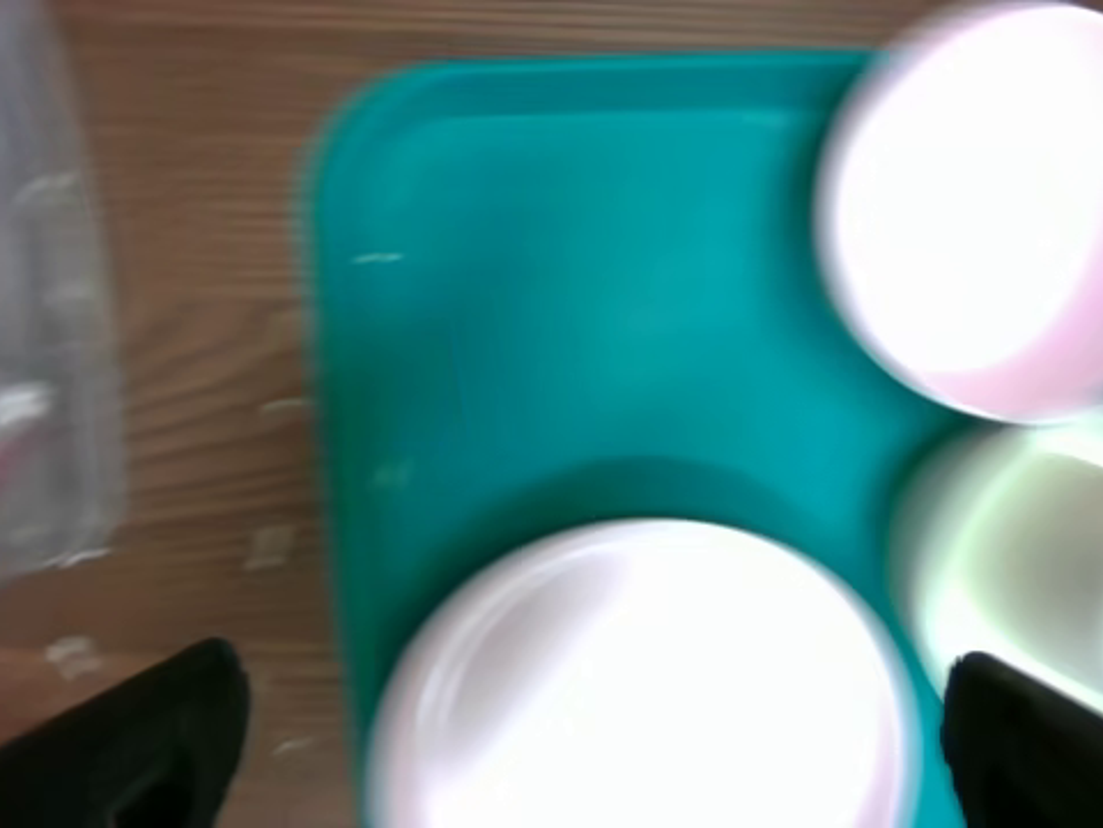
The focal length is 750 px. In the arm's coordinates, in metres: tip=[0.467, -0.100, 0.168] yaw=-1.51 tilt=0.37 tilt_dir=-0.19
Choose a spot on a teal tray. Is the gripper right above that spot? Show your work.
Teal tray: pixel (591, 359)
Going straight down, the gripper lands at: (547, 463)
Gap right in the image ≈ 0.014 m
Gap up in the image ≈ 0.037 m
Image right, in the arm's axes = (cos(yaw), sin(yaw)) = (cos(-1.51), sin(-1.51)) = (0.061, -0.998)
Image up, in the arm's axes = (-sin(yaw), cos(yaw)) = (0.998, 0.061)
Move = gap right * image right + gap up * image up = 0.014 * (0.061, -0.998) + 0.037 * (0.998, 0.061) = (0.038, -0.012) m
New position = tip + move = (0.467, -0.100) + (0.038, -0.012) = (0.505, -0.112) m
Length of the move = sqrt(0.038^2 + (-0.012)^2) = 0.040 m
Lined up (within 0.02 m)? 0.040 >= 0.02, so no
